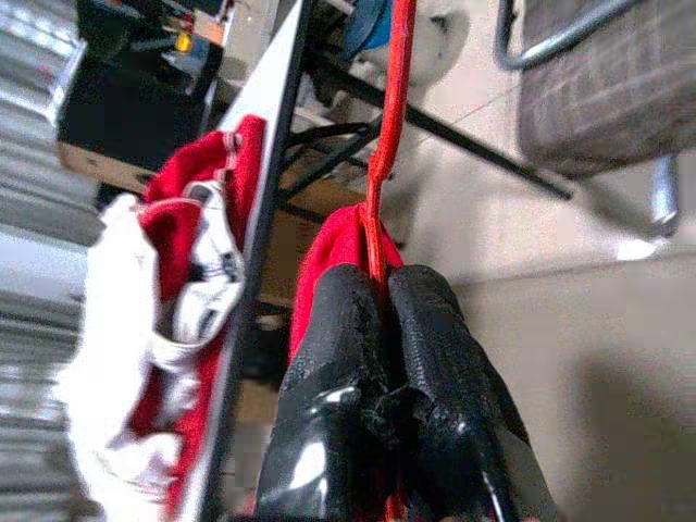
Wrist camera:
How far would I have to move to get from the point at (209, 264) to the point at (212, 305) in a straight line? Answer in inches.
2.5in
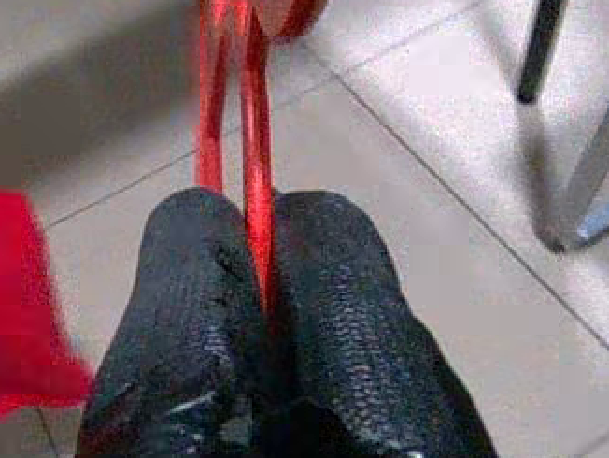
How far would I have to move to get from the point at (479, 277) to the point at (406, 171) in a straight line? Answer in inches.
6.3in
